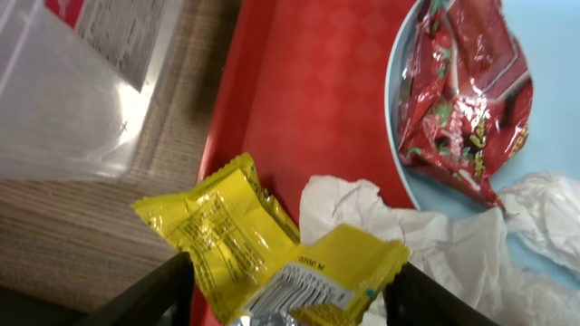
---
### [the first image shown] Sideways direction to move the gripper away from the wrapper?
left

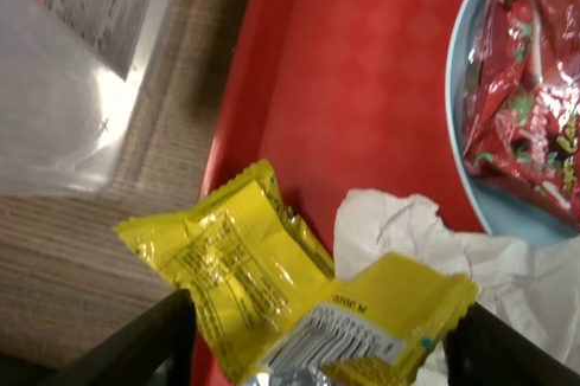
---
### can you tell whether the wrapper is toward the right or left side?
right

